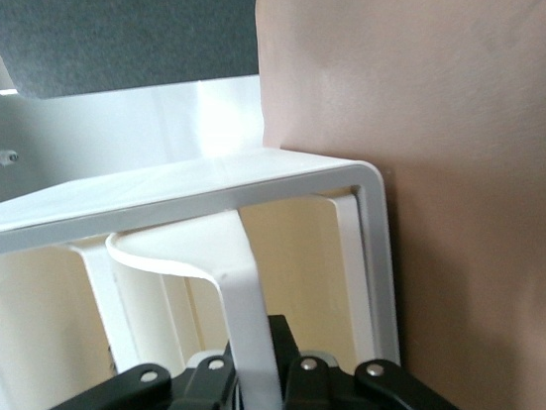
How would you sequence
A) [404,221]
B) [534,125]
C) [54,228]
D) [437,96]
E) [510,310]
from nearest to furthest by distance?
[534,125], [510,310], [437,96], [54,228], [404,221]

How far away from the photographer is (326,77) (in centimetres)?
29.4

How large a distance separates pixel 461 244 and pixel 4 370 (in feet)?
0.767

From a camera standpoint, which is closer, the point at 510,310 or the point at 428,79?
the point at 510,310

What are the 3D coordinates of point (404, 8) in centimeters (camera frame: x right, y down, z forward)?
(6.0, -9.0, 17.2)

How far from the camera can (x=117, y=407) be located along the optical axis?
100 millimetres

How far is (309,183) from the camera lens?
0.650 ft

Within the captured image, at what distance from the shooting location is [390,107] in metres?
0.200

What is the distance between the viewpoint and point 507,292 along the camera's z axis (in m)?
0.135

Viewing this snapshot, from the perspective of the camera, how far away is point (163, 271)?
14.5cm

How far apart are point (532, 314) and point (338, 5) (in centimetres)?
21.3

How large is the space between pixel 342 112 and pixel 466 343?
6.76 inches

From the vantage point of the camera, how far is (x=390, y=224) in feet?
0.737

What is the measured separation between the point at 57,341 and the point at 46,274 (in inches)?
1.81

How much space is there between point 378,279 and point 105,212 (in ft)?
0.490

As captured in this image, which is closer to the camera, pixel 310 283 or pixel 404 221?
pixel 404 221

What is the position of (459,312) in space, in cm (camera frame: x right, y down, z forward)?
(8.3, 4.8, 16.8)

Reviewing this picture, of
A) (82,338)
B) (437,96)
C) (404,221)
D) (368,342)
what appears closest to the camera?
(437,96)

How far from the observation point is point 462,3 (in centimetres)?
13.4

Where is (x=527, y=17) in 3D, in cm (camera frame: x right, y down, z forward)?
(7.4, -5.5, 10.8)

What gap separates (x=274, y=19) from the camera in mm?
440

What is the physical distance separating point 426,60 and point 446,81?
0.67 inches

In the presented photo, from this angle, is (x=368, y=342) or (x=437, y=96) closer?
(x=437, y=96)
